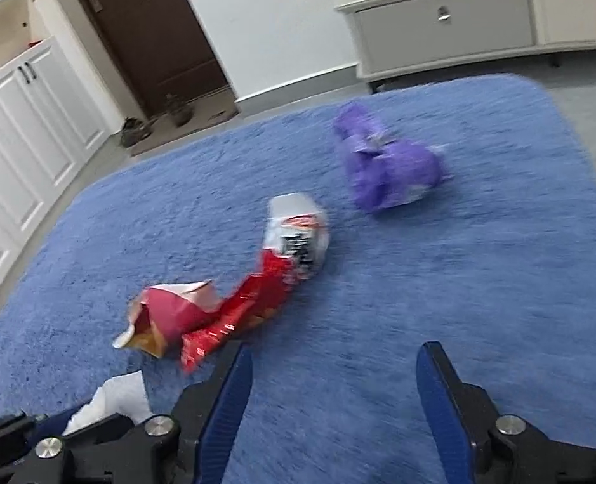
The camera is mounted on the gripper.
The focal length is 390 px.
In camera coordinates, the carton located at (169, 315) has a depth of 191 mm.
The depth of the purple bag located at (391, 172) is 194 mm.
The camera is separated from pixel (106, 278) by 305 mm.
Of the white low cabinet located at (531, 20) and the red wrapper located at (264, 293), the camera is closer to the red wrapper.
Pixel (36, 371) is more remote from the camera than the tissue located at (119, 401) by 86 mm.
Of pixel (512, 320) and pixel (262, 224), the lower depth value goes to pixel (512, 320).
